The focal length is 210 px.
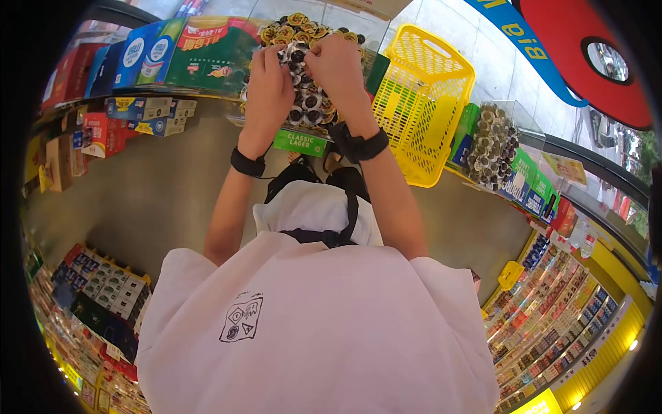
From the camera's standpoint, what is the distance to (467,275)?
0.315m

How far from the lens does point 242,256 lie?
0.849 feet

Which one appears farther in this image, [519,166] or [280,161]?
[280,161]

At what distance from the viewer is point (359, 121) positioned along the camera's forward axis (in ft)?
0.832

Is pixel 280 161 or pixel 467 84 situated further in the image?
pixel 280 161

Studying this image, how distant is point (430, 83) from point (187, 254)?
914 mm

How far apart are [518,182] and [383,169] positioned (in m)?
0.783

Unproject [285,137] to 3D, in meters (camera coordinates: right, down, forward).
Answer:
(-0.309, -0.421, 1.067)

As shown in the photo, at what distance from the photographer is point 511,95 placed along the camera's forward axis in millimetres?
1250

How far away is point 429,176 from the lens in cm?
65.0

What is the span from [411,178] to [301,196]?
1.281 feet

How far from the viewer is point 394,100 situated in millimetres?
707

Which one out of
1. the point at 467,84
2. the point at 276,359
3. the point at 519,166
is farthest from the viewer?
the point at 519,166

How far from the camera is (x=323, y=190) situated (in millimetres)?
476

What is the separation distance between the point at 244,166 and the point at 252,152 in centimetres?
3.0

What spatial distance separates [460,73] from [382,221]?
0.629 m

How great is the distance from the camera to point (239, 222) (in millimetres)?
344

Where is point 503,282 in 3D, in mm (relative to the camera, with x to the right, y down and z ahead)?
(2144, 898, 2115)

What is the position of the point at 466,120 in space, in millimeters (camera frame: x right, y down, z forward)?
(392, -303, 541)

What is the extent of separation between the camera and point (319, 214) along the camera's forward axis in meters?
0.415

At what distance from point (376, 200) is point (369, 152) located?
8.8 cm

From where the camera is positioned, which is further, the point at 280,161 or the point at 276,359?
the point at 280,161

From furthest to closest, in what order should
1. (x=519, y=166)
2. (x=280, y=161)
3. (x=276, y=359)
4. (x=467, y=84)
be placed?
1. (x=280, y=161)
2. (x=519, y=166)
3. (x=467, y=84)
4. (x=276, y=359)
